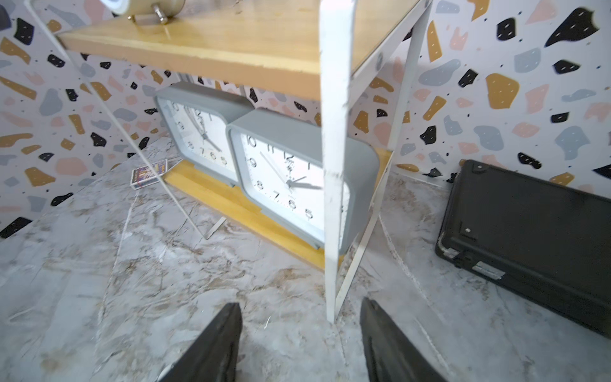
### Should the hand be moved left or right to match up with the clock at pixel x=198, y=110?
Left

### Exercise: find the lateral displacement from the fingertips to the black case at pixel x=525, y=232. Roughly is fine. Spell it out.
Thirty-four centimetres to the right

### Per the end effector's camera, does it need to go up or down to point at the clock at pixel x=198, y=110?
Up

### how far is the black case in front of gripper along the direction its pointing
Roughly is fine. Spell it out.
Twenty centimetres

